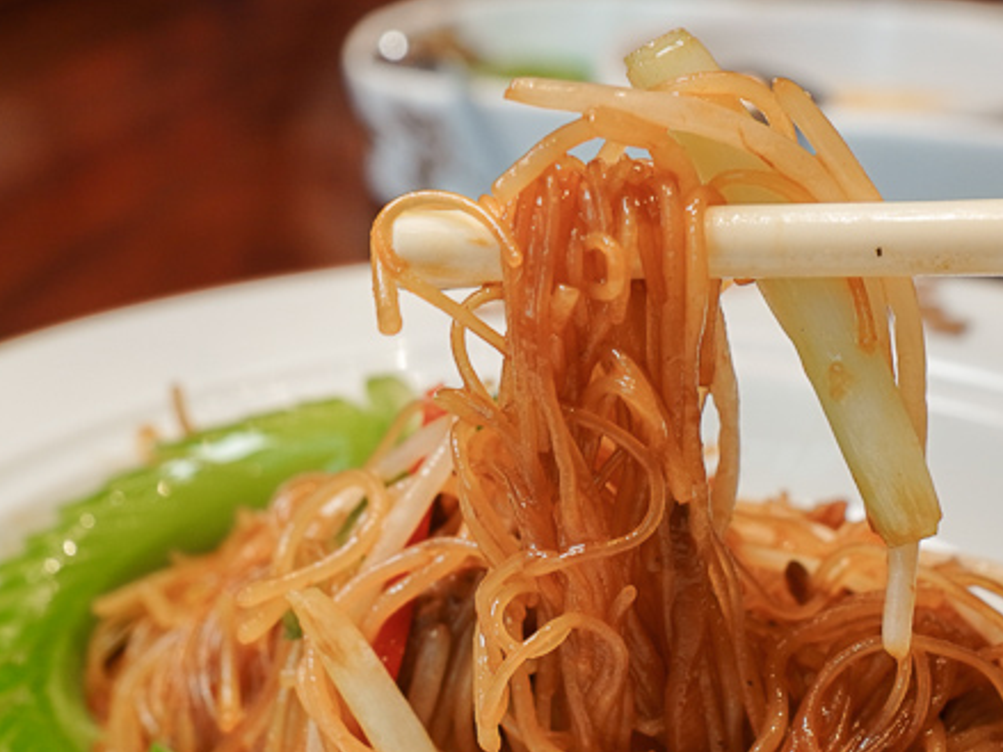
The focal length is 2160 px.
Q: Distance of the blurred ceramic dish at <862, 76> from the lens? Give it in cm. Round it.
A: The depth of the blurred ceramic dish at <862, 76> is 45cm.
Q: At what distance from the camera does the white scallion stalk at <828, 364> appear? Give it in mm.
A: From where the picture was taken, the white scallion stalk at <828, 364> is about 210mm away.
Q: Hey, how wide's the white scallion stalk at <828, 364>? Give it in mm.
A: Measured across, the white scallion stalk at <828, 364> comes to 8mm.
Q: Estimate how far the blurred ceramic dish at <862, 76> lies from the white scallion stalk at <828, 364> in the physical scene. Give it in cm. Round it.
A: distance from the white scallion stalk at <828, 364> to the blurred ceramic dish at <862, 76> is roughly 25cm
